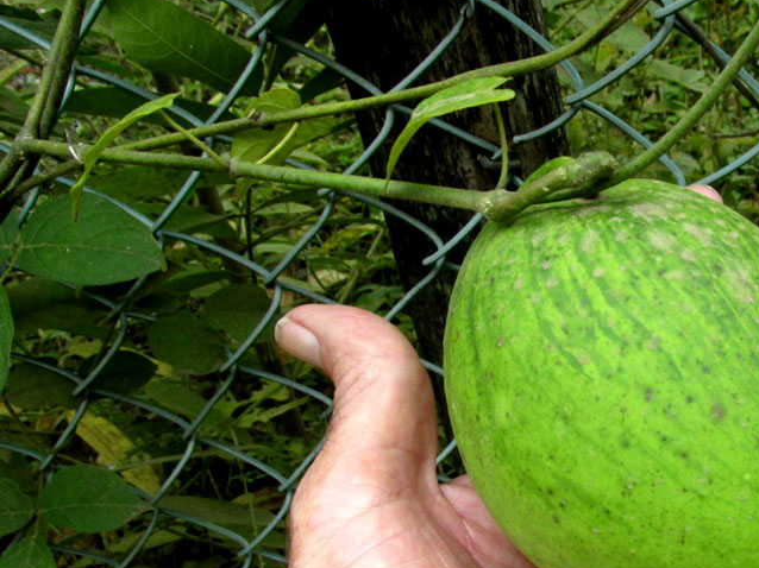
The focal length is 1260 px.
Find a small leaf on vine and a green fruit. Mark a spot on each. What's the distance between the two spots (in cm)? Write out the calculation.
Small leaf on vine: at (446, 106), depth ≈ 29.1 cm
Green fruit: at (670, 416), depth ≈ 27.9 cm
Difference in the image plane ≈ 8.7 cm
Depth difference = 29.1 - 27.9 = 1.2 cm
Distance = sqrt(difference in the image plane^2 + depth difference^2) = sqrt(8.7^2 + 1.2^2) = 8.8 cm
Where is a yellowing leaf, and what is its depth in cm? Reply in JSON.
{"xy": [117, 452], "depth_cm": 49.1}
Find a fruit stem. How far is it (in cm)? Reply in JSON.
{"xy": [554, 185], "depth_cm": 30.2}
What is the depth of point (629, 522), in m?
0.280
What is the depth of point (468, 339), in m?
0.308
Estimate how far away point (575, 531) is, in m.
0.288
